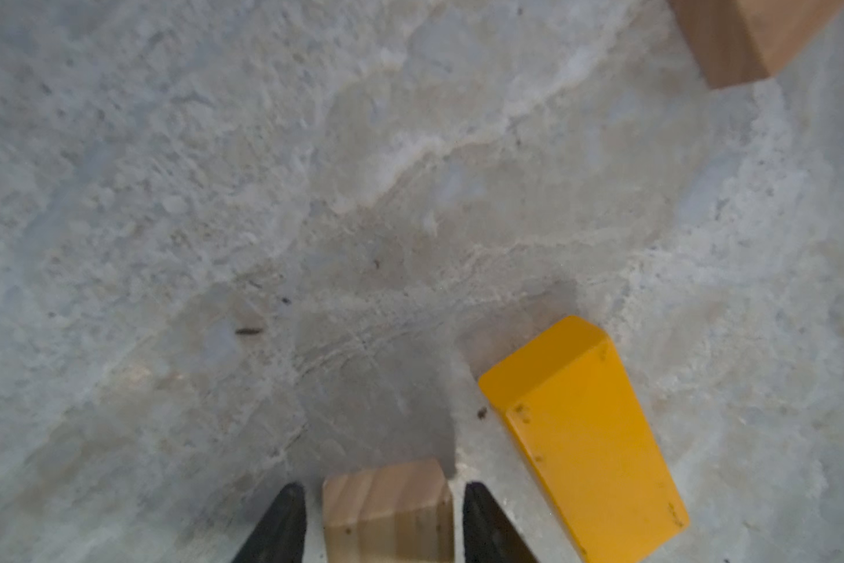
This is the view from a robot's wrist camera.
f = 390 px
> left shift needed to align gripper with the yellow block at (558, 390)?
no
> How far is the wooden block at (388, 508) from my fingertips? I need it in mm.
The wooden block at (388, 508) is 13 millimetres away.
